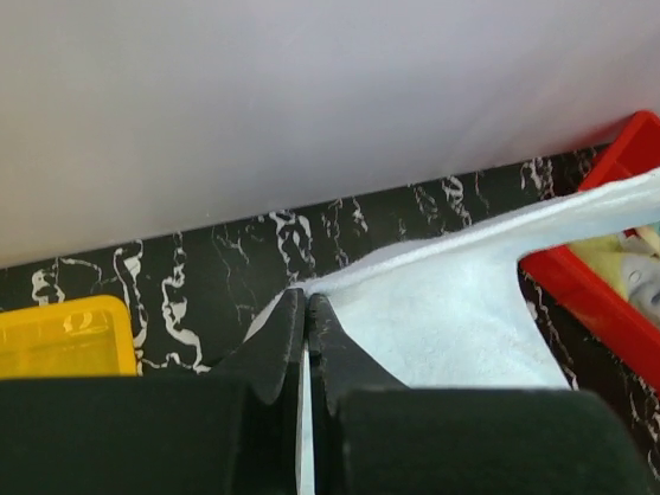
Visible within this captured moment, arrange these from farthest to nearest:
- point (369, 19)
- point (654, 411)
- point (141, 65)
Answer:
point (654, 411) > point (369, 19) > point (141, 65)

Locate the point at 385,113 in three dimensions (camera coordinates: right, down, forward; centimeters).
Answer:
(4.7, -11.5, 39.6)

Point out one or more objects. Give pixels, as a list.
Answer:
- cloth (455, 315)

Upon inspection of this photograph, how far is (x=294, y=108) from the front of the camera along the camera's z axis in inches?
13.61

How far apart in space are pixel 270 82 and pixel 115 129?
10.7 centimetres

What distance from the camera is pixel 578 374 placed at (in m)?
0.509

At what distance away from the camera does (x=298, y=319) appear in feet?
0.379

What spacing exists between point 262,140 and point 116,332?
7.39 inches

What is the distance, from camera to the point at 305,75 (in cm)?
31.5

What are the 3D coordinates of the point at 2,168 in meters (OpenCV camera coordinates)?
(-0.213, -0.051, 0.291)

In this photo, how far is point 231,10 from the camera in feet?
0.804

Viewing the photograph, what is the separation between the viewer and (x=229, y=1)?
9.44 inches

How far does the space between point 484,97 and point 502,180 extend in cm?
19.1

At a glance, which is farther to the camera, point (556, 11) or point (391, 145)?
point (391, 145)

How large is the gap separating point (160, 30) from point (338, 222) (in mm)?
300

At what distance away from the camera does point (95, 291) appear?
0.414 metres

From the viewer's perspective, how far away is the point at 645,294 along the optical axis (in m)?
0.505

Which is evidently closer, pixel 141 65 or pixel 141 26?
pixel 141 26
